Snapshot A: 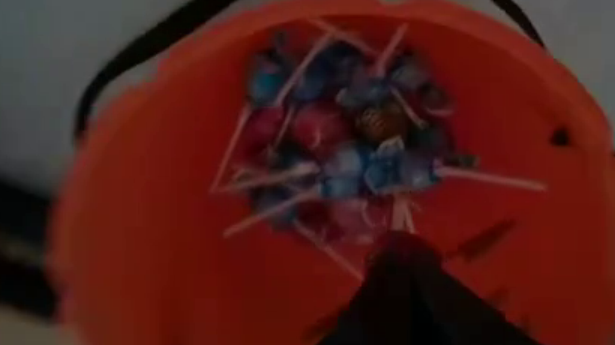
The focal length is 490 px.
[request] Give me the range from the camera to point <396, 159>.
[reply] 23.3 cm.
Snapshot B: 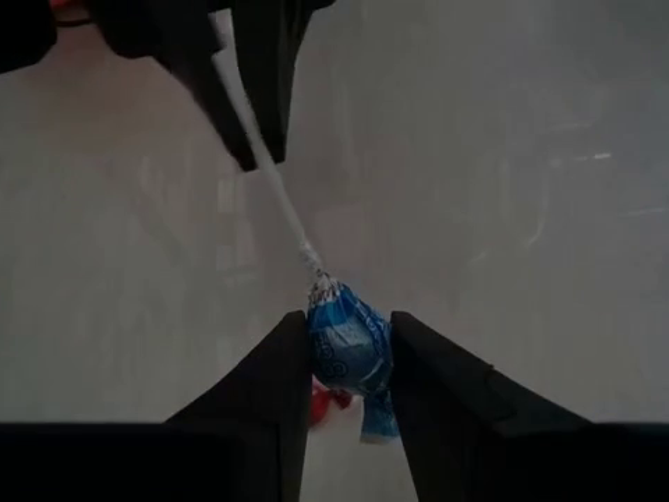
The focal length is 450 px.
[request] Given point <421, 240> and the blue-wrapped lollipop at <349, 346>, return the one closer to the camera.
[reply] The blue-wrapped lollipop at <349, 346>.
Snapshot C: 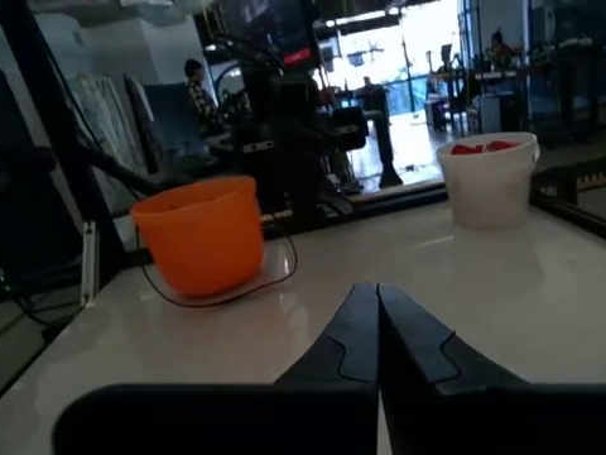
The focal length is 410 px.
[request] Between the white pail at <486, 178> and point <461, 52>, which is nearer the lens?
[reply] The white pail at <486, 178>.
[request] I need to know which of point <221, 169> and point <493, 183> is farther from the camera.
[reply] Point <221, 169>.
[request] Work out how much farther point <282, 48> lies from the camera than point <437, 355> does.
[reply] 114.1 cm.
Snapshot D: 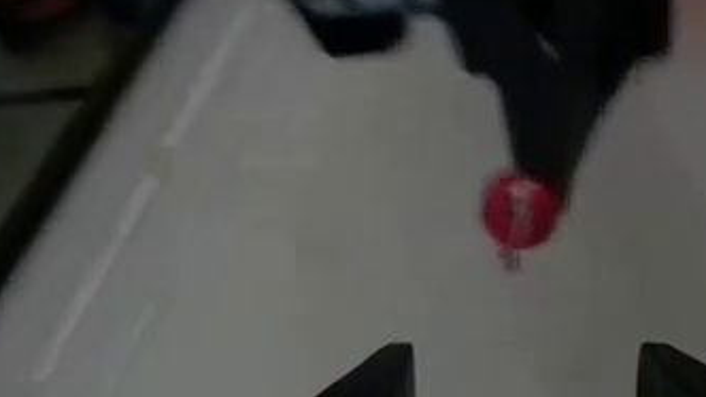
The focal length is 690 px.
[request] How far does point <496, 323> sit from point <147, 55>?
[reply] 48.1 cm.
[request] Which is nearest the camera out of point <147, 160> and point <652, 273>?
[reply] Point <652, 273>.
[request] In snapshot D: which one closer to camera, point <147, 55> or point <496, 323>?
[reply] Point <496, 323>.
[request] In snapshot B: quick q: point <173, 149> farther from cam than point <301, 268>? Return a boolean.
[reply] True
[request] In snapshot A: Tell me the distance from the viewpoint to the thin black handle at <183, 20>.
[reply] 26.0 cm.
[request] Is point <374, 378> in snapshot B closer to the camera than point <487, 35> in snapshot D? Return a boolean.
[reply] True
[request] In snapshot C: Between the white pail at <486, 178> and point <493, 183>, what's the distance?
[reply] 1.2 cm.
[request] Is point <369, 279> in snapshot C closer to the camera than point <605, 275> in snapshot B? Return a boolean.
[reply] False
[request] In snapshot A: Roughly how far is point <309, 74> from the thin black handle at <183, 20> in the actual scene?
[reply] 7.9 cm.
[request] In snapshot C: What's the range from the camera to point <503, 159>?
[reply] 54.0 cm.
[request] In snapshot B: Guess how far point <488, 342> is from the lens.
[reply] 20.3 cm.
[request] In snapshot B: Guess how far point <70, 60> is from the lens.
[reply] 30.1 cm.
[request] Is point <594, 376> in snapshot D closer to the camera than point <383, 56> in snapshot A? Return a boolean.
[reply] False
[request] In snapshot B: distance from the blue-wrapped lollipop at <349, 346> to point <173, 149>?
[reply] 21.7 cm.
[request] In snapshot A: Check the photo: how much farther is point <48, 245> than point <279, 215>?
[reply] 4.6 cm.
